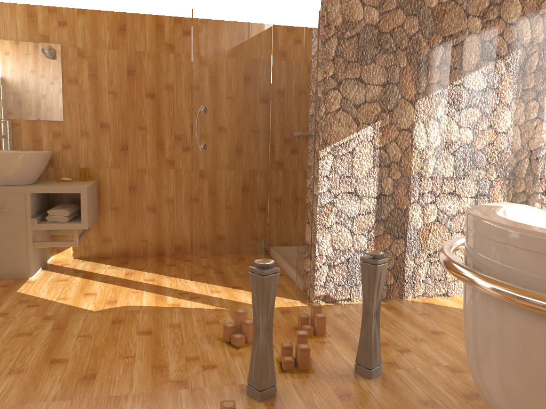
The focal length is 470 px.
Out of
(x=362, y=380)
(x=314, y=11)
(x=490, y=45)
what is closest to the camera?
(x=362, y=380)

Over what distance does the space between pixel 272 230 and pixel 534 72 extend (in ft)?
6.78

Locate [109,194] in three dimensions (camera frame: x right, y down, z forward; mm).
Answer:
(-1189, -76, 3441)

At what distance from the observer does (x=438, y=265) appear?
2.70 m

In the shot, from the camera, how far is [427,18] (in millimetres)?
2486

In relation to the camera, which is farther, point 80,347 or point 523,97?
point 523,97

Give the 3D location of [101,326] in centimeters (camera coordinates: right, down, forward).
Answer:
(-80, 57, 221)

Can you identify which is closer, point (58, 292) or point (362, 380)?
point (362, 380)

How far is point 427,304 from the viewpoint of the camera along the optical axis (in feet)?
8.62

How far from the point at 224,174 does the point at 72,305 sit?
1202mm

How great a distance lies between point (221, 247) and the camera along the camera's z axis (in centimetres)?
313

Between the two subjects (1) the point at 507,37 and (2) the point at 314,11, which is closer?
(2) the point at 314,11

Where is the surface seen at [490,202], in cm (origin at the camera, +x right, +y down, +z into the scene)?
(125, -1, 272)

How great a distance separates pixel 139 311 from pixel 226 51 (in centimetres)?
167

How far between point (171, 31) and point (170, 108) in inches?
21.4

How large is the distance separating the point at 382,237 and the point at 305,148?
2.12ft

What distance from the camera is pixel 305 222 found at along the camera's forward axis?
2.60 meters

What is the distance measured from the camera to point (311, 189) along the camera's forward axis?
2.49 metres

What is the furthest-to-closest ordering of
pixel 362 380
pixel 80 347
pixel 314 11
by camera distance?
1. pixel 314 11
2. pixel 80 347
3. pixel 362 380

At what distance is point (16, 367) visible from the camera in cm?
180

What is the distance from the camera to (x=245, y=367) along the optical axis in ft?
6.06

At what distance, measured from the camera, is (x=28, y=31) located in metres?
3.18

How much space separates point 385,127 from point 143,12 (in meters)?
2.07
